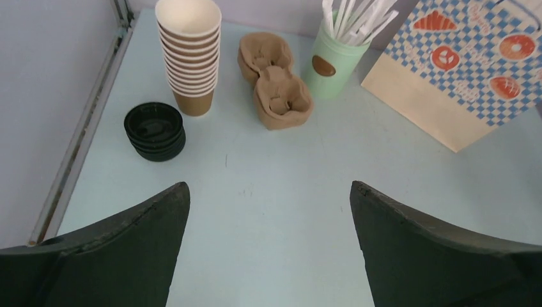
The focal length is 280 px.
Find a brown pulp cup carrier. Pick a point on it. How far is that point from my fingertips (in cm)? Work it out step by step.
Where the fingertips would meet: pixel (269, 187), depth ~ 14.9 cm
Brown pulp cup carrier: pixel (283, 99), depth ~ 57.0 cm
Forward = object depth - fingertip depth = 57.0 - 14.9 = 42.1 cm
Right of the fingertips ~ 2.4 cm
Down from the fingertips ~ -13.2 cm
Straight-line distance = sqrt(forward**2 + right**2 + down**2) = sqrt(42.1**2 + 2.4**2 + (-13.2)**2) = 44.2 cm
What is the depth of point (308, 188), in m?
0.534
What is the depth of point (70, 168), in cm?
51.1
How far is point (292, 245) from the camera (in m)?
0.481
